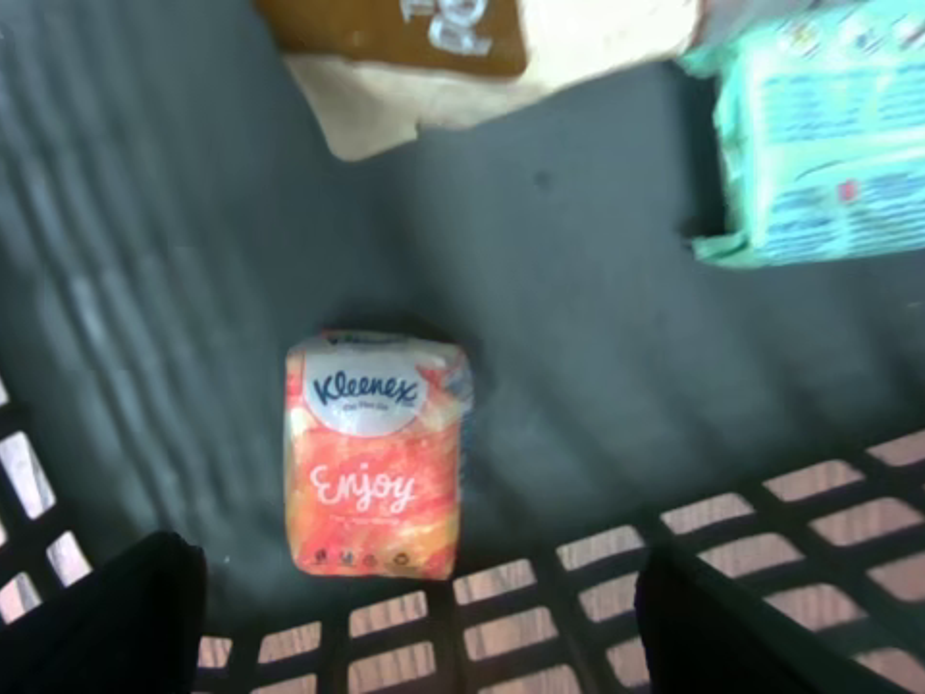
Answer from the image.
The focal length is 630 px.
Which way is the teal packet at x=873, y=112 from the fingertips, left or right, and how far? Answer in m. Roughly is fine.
That's 0.13 m right.
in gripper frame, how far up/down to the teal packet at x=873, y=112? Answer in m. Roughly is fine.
The gripper should go 0.05 m up.
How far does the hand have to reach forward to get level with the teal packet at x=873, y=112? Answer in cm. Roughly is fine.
I'd say 12 cm.
